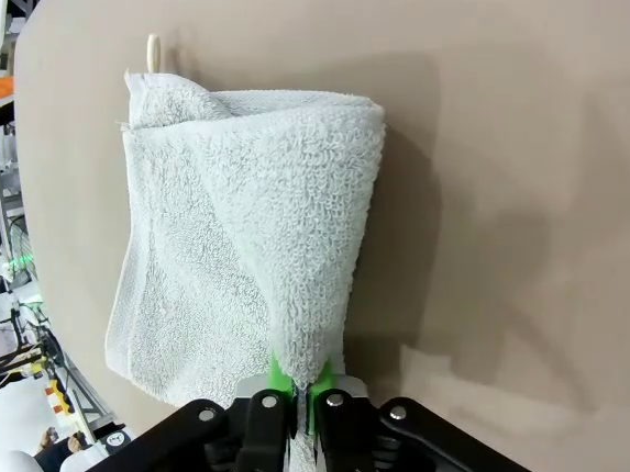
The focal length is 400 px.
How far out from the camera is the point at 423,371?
0.471 ft

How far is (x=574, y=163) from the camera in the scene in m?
0.095

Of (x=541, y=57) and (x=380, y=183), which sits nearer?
(x=541, y=57)

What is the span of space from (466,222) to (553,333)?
46 millimetres

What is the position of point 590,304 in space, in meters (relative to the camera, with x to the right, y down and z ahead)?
(0.084, 0.021, 0.099)

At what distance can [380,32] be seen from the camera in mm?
123

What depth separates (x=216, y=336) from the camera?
0.178m

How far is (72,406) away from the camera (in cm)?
155.6

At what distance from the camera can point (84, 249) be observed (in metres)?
0.378

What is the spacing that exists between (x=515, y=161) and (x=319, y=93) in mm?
72

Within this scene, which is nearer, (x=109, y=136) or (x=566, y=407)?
(x=566, y=407)

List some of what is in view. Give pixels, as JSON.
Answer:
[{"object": "cream towel", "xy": [247, 262]}]

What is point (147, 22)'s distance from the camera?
212 mm

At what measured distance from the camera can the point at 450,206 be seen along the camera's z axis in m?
0.123

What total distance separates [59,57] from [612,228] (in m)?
0.482

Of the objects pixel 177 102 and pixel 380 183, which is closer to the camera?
pixel 380 183

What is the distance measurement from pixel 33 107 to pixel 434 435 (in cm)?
61.4

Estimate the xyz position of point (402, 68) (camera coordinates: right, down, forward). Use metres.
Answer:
(0.029, -0.055, 0.122)
